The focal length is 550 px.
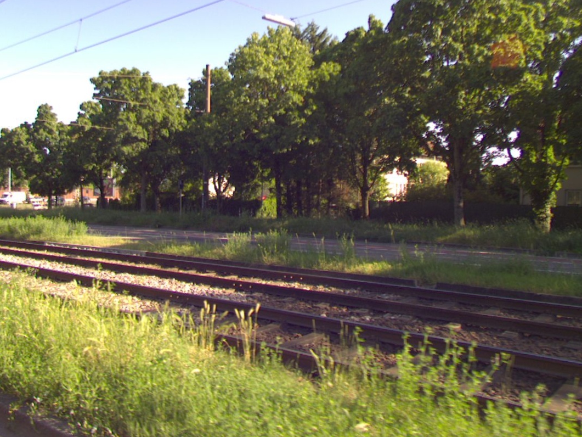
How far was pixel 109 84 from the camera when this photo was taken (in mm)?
42113

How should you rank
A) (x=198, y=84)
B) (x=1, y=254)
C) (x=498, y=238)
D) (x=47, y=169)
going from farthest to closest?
(x=47, y=169), (x=198, y=84), (x=498, y=238), (x=1, y=254)

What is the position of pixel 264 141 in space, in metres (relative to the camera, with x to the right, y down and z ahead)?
(-1.57, -4.22, 30.73)

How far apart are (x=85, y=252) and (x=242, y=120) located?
16.5 metres

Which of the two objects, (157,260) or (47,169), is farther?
(47,169)

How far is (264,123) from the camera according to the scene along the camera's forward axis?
1226 inches

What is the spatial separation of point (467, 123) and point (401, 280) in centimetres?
1524

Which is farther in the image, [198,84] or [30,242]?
[198,84]

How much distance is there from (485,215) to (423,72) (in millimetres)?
17667

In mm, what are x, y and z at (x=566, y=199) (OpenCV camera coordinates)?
(19026, -1406, 40780)

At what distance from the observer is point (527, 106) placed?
2409cm

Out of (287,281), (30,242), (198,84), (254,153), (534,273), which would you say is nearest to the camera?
(534,273)

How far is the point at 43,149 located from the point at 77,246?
4410cm

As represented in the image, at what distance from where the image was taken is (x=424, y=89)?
80.2ft

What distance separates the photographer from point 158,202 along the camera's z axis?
190 ft

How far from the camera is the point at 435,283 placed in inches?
410

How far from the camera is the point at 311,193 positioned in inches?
1871

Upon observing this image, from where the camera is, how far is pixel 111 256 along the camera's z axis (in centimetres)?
1487

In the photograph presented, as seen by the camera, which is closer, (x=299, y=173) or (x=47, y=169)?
(x=299, y=173)

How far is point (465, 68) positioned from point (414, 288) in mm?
18427

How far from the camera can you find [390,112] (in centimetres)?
2446

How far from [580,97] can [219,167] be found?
66.4ft

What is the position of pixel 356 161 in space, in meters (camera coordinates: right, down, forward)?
(4.84, -4.19, 41.82)
